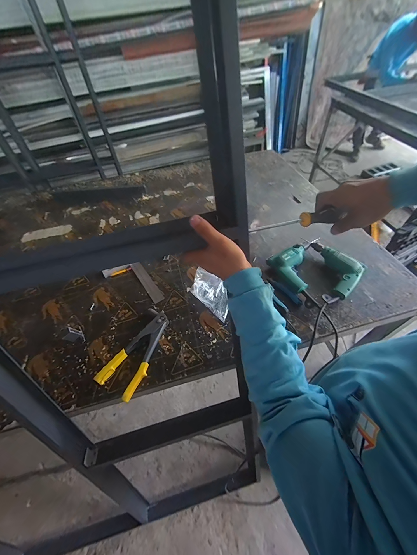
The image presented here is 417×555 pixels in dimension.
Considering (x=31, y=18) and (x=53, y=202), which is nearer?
(x=53, y=202)

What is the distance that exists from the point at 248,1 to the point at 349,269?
239.9cm

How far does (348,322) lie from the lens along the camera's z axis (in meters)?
0.67

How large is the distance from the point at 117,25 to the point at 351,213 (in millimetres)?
2159

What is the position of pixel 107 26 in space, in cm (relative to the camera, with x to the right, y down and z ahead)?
(-68.4, -170.2, 150.9)

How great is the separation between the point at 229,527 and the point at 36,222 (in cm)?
165.3

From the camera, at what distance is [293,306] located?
714 millimetres

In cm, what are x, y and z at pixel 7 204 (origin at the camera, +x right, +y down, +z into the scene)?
(-112.9, -40.9, 125.3)

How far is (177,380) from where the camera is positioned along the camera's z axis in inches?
23.31

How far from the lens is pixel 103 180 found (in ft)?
4.37

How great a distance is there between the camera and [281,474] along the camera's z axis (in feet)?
0.86

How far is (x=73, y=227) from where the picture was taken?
1049mm

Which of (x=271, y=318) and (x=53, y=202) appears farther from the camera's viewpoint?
(x=53, y=202)

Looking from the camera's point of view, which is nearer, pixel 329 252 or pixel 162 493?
pixel 329 252

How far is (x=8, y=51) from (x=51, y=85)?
0.25 m

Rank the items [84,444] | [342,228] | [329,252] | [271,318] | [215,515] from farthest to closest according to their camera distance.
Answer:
1. [215,515]
2. [329,252]
3. [84,444]
4. [342,228]
5. [271,318]

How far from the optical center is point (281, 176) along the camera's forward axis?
47.85 inches

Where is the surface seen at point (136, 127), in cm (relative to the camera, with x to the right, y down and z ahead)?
(-63.0, -132.8, 196.2)

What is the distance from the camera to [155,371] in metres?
0.60

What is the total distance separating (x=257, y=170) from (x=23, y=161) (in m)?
1.81

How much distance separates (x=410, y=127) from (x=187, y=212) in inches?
68.26

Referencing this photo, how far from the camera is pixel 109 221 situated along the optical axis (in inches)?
42.03

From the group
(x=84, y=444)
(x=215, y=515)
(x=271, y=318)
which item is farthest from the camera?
(x=215, y=515)
